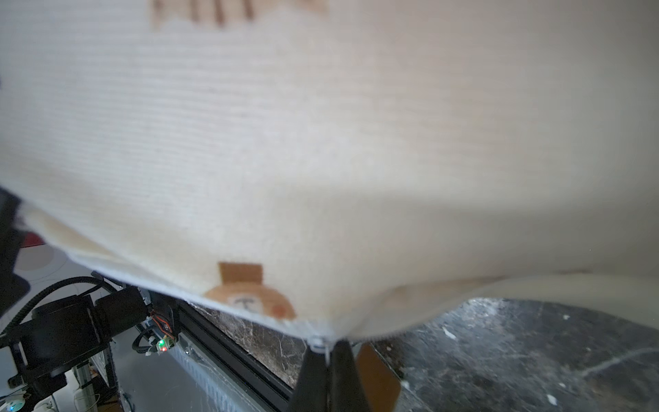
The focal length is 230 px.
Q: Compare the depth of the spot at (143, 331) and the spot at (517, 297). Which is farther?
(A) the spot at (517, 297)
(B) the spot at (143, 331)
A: (B)
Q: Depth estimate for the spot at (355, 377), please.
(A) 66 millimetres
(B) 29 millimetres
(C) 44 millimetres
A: (A)
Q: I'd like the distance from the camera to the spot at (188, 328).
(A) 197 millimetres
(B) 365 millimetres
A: (B)
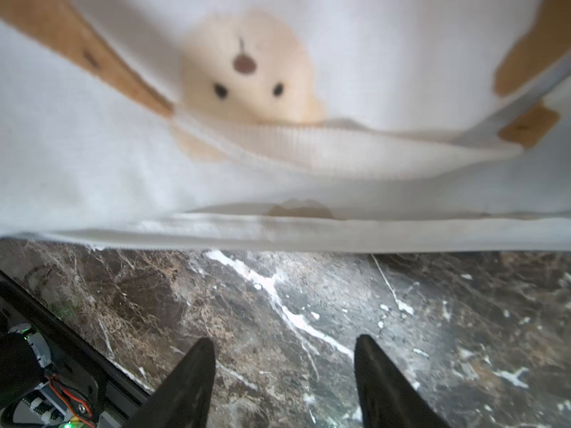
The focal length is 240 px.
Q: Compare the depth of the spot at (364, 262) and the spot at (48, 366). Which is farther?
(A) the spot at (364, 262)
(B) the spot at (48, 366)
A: (B)
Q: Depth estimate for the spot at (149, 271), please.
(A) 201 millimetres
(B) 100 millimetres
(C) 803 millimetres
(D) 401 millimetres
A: (A)
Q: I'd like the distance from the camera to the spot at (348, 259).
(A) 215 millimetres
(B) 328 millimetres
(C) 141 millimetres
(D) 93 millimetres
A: (C)
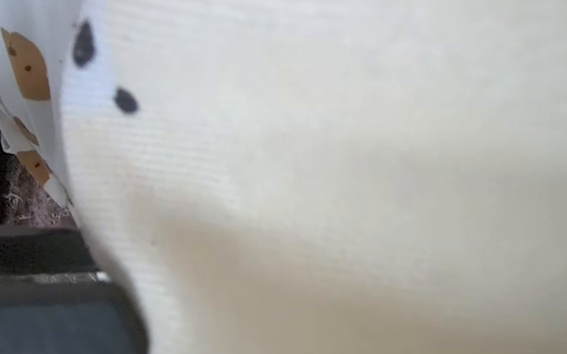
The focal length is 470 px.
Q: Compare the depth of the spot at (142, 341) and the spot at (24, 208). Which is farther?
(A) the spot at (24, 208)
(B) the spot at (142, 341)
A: (A)
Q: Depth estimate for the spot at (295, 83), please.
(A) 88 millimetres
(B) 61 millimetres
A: (B)
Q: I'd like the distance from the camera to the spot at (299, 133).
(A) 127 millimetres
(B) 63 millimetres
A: (B)
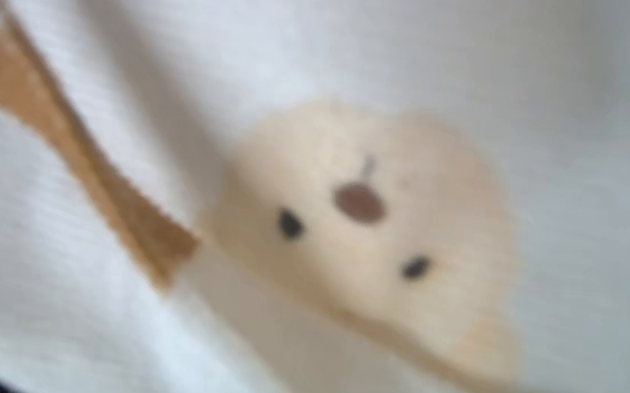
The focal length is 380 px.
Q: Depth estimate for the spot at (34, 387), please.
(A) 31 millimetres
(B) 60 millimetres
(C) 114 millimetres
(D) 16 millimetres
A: (B)
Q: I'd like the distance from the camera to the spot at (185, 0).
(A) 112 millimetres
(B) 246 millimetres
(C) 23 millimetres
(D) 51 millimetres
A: (D)
